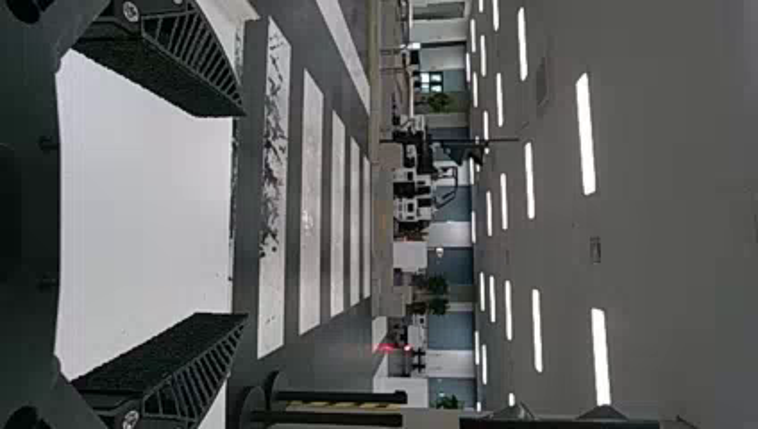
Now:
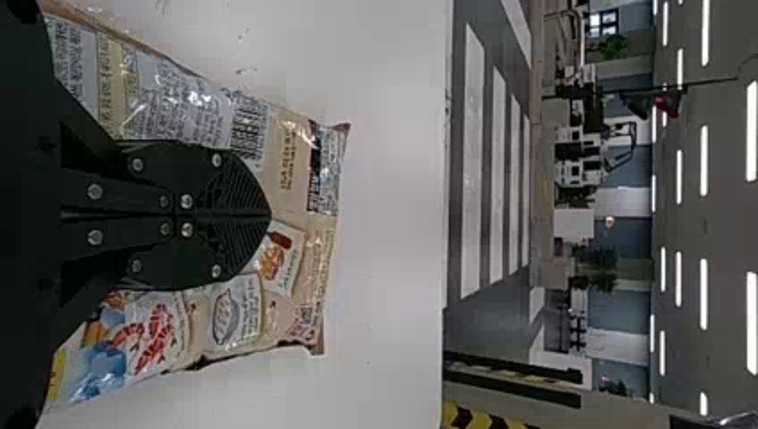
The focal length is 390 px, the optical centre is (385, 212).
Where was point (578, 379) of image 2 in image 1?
[403, 400]
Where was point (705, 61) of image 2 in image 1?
[500, 123]
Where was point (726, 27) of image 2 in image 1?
[511, 99]
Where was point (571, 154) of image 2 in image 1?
[407, 192]
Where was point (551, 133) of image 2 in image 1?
[389, 173]
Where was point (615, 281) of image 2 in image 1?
[447, 304]
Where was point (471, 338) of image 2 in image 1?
[311, 374]
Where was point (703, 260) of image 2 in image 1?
[507, 281]
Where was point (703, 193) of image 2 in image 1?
[504, 228]
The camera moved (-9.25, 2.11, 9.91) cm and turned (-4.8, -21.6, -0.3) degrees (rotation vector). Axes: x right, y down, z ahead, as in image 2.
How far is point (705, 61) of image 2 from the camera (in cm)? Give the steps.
In image 1: (500, 123)
Lens distortion: small
Without the rotation = (500, 123) rotated by (4.8, 21.6, 0.3) degrees = (697, 65)
Disparity in x = 697 - 705 = -8 px, too small to triangulate
Depth ≈ 687.3 cm
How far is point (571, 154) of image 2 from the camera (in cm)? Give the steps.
In image 1: (407, 192)
Lens distortion: small
Without the rotation = (407, 192) rotated by (4.8, 21.6, 0.3) degrees = (567, 155)
Disparity in x = 567 - 571 = -4 px, too small to triangulate
Depth ≈ 856.4 cm
